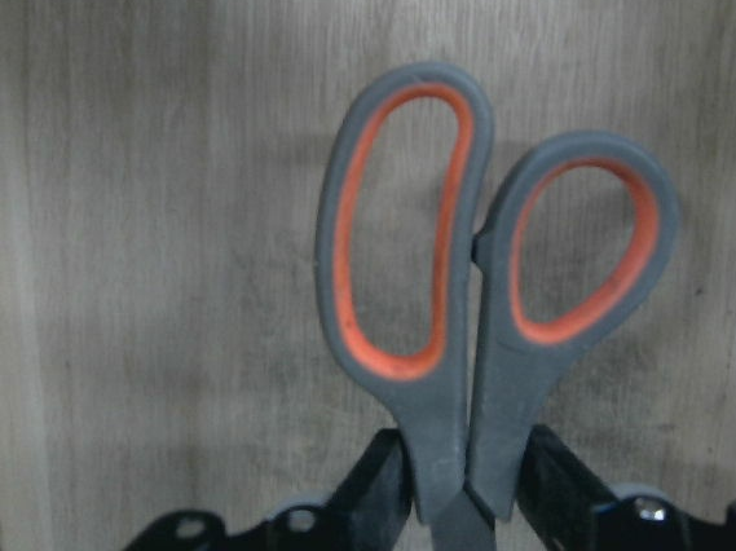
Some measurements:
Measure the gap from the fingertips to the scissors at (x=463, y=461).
34 millimetres.
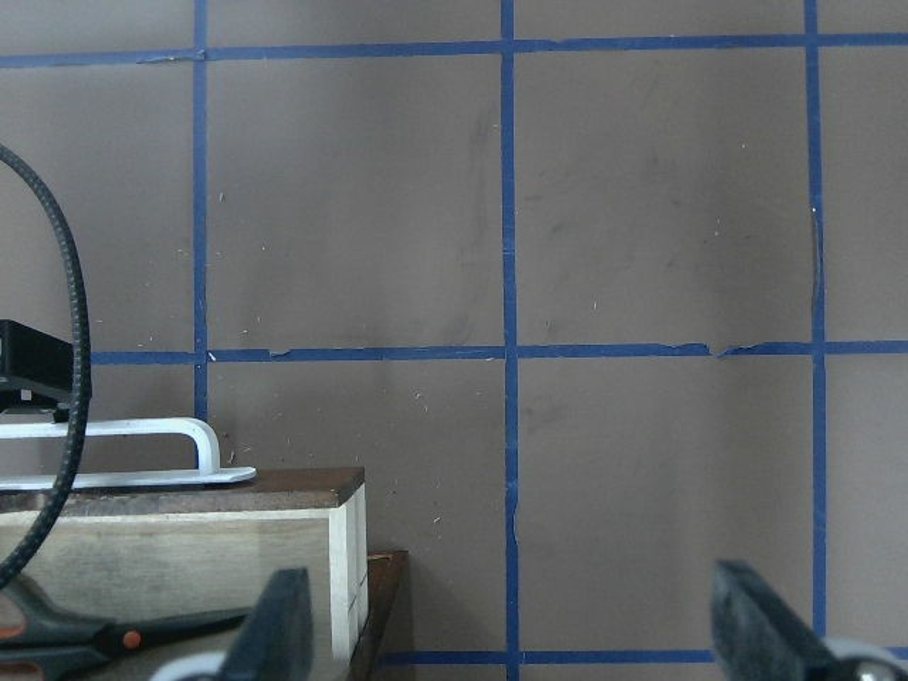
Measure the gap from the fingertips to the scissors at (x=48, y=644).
293 millimetres.
